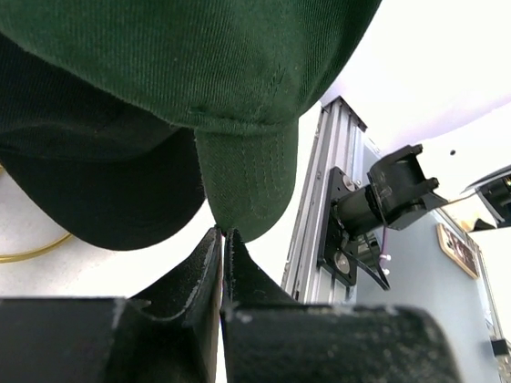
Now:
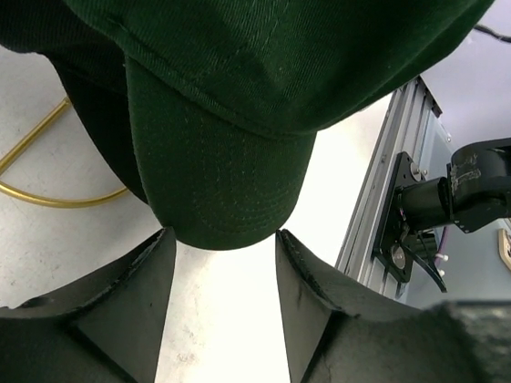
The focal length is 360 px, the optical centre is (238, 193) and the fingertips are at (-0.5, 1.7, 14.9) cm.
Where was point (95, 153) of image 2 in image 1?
[34, 209]
